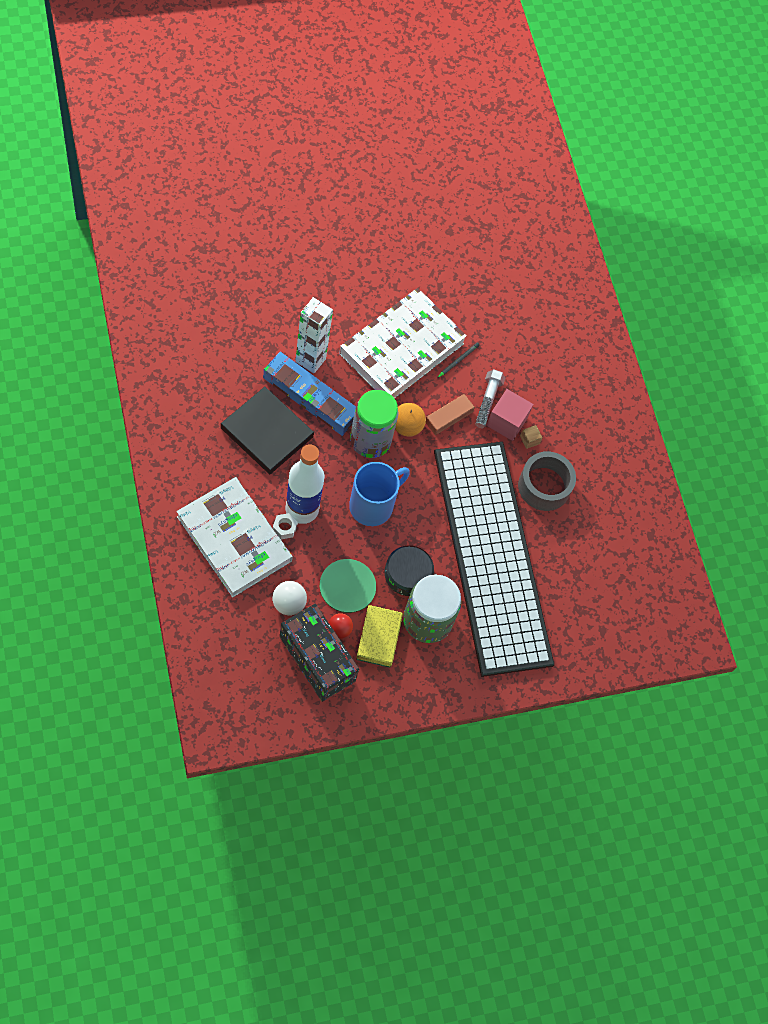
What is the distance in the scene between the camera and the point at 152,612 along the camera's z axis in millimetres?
3397

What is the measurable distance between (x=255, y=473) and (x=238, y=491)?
62 millimetres

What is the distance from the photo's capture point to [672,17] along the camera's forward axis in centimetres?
426.4

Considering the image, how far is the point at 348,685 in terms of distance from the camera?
8.306 ft

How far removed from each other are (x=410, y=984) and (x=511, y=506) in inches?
43.95

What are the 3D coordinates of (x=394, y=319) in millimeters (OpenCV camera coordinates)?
(20, -362, 2796)

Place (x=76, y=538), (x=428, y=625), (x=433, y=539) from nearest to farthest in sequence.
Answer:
(x=428, y=625) → (x=433, y=539) → (x=76, y=538)

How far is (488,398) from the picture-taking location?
9.045ft

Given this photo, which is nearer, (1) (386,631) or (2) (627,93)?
(1) (386,631)

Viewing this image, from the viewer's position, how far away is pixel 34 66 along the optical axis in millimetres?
3961

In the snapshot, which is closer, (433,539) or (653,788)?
(433,539)

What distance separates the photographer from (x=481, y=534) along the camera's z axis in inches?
104.68

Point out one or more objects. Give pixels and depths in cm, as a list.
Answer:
- book (234, 536): 259.5 cm
- ball (289, 598): 252.7 cm

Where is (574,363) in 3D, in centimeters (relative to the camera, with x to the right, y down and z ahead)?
(36.3, -28.3, 283.5)

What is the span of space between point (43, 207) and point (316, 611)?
1.766m

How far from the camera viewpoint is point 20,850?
3.158 m

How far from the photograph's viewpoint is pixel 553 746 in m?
3.373

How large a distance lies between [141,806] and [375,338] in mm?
1177
